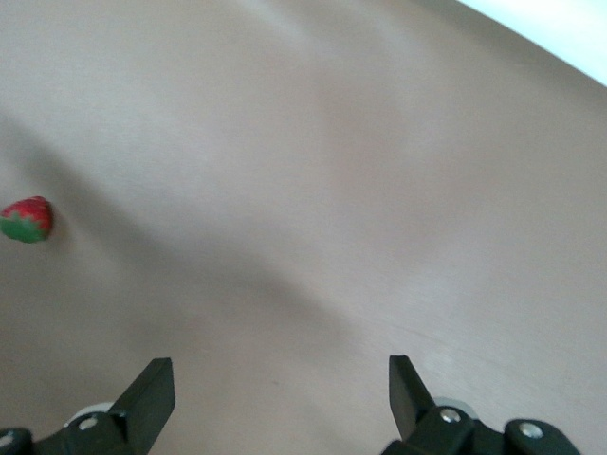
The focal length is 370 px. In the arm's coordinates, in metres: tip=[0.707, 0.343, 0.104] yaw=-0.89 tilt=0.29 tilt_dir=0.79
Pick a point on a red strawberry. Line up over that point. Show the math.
Red strawberry: at (26, 222)
Spot straight below the gripper: (295, 334)
Gap right in the image: about -0.196 m
Gap up in the image: about 0.085 m
Image right, in the arm's axes = (cos(yaw), sin(yaw)) = (cos(-0.89), sin(-0.89)) = (0.629, -0.777)
Image up, in the arm's axes = (-sin(yaw), cos(yaw)) = (0.777, 0.629)
Move = gap right * image right + gap up * image up = -0.196 * (0.629, -0.777) + 0.085 * (0.777, 0.629) = (-0.057, 0.206) m
Target = tip + move = (0.707, 0.343) + (-0.057, 0.206) = (0.650, 0.549) m
Distance to move = sqrt((-0.057)^2 + 0.206^2) = 0.214 m
Lined up to begin with (within 0.02 m)? 0.214 >= 0.02, so no
